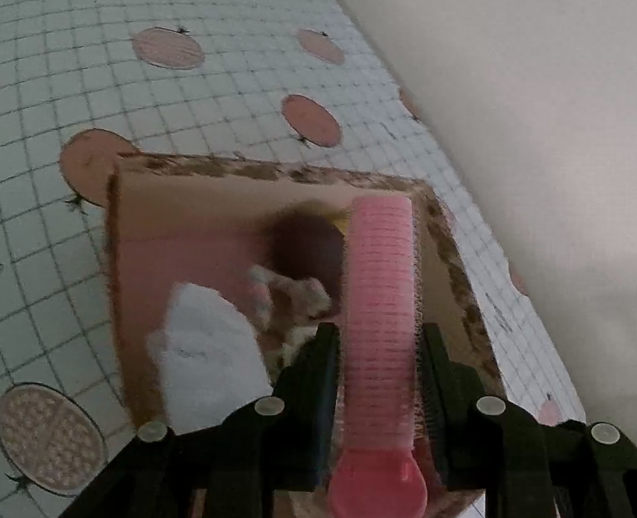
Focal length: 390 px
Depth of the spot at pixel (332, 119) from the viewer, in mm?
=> around 393 mm
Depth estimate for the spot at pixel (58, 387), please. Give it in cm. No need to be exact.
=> around 17 cm
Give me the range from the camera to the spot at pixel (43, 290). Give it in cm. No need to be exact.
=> around 19 cm
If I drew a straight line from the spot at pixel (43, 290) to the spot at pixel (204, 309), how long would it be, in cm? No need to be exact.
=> around 11 cm
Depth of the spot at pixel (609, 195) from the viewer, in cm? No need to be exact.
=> around 40 cm
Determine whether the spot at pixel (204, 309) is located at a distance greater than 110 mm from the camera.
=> yes
